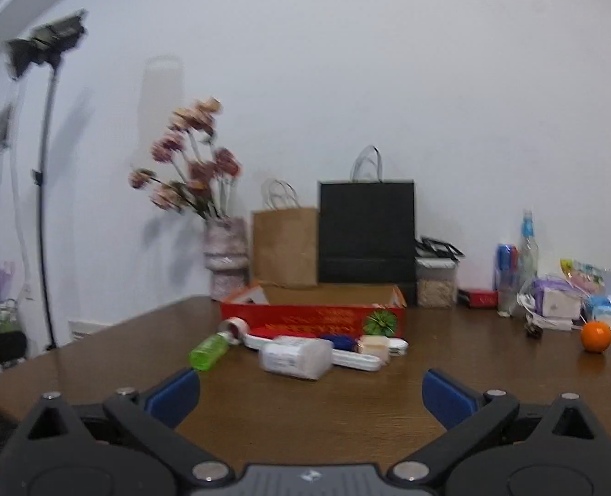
Estimate the distance between the camera and the point at [134, 253]. I need it in meters. Answer in a sentence.

The z-distance from the camera to the point at [134, 253] is 1.179m.

How far from the camera would you say the point at [316, 181] is? I need it in meters. Answer in a sentence.

From the viewpoint of this photo, the point at [316, 181] is 1.000m away.

Guess how far the point at [72, 64] is from the lens. I need it in meters. Answer in a sentence.

The point at [72, 64] sits 1.254m from the camera.

How far does the camera sit from the point at [442, 102]? I need it in meters. Answer in a sentence.

The point at [442, 102] is at a depth of 0.896m.

Check: the point at [401, 133] nearer than 2.1m to camera?

yes

From the viewpoint of this shot, is the point at [108, 391] under 0.2m away?

no

how far between the point at [364, 340] and the point at [401, 133]
I need it in meters. Answer in a sentence.

A straight line from the point at [364, 340] to the point at [401, 133] would be 0.675m long.

